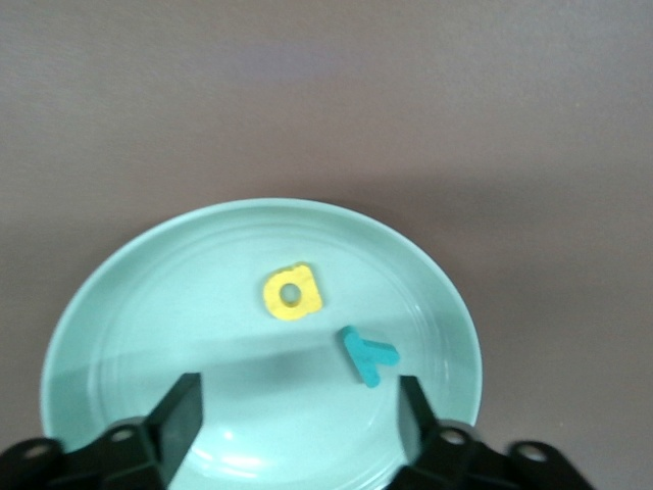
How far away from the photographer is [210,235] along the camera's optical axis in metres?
0.17

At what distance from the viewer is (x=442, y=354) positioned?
0.647ft

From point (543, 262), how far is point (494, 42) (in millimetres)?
112

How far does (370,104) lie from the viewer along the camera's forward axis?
0.579 feet

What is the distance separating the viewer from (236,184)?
17.8 cm

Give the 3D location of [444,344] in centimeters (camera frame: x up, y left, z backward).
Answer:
(-4.8, -5.7, -19.5)

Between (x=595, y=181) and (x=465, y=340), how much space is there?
0.11 metres

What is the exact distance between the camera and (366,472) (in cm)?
21.8

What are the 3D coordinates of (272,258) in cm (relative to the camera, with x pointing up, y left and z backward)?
(-0.6, 2.6, -18.3)

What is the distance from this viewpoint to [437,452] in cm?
10.3

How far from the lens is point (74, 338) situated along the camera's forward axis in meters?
0.17

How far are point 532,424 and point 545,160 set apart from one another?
0.15 m

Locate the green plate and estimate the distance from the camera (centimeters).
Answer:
(133, 305), 17.9 centimeters

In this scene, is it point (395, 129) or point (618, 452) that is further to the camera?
point (618, 452)

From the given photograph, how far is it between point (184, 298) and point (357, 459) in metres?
0.13

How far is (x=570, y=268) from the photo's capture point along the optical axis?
0.21 m

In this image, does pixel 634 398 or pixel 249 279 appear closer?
pixel 249 279

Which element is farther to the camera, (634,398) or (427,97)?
(634,398)
